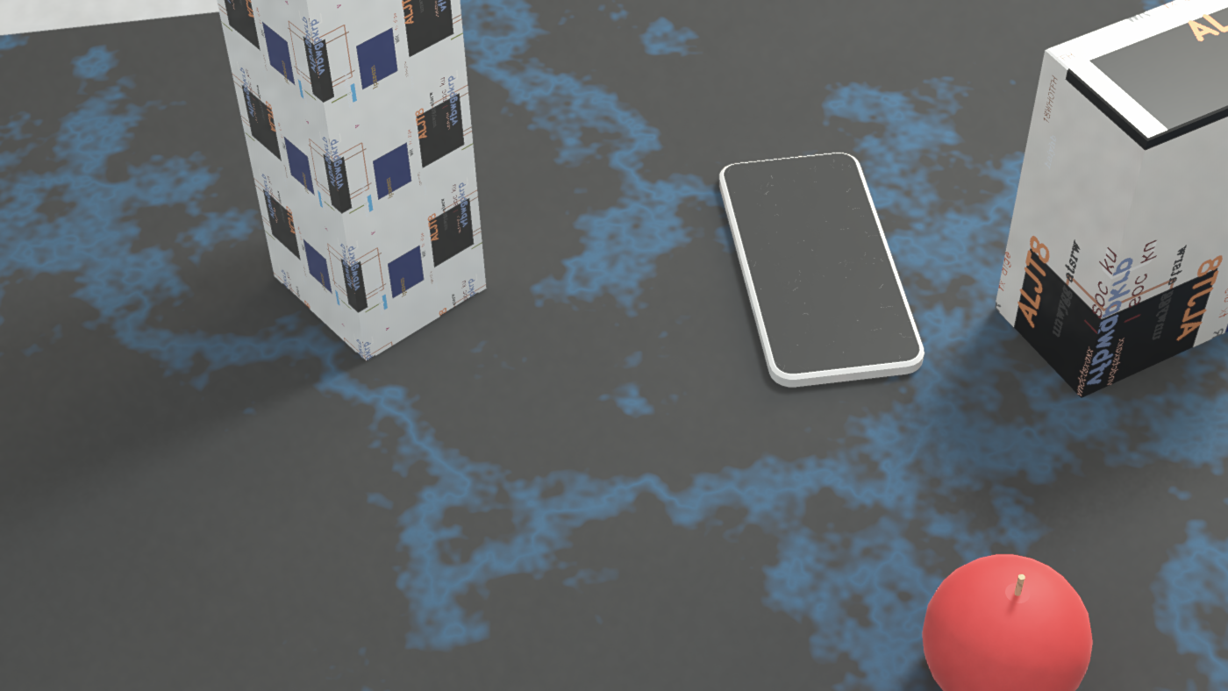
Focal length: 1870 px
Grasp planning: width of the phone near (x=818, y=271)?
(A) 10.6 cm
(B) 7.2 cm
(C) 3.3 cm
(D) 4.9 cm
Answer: (B)
